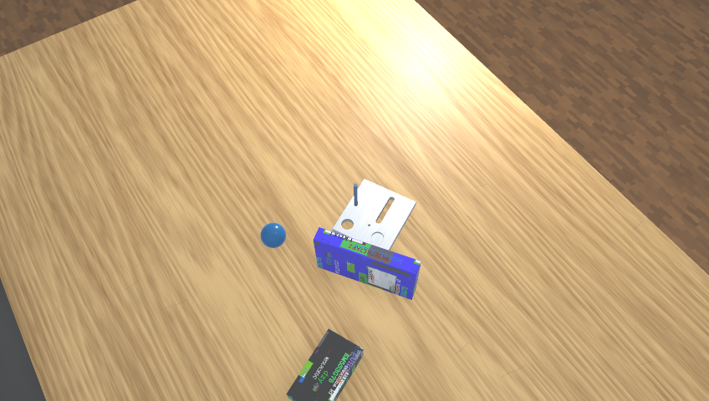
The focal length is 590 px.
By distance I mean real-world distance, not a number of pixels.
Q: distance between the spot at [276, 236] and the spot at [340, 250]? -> 125 mm.
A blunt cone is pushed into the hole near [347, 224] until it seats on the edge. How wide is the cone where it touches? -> 20 mm.
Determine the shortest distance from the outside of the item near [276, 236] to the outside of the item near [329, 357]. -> 157 mm.
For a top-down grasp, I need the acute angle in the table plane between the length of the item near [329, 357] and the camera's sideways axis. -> 59°.
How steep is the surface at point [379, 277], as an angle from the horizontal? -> 90°.
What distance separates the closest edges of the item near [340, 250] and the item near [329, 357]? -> 92 mm.
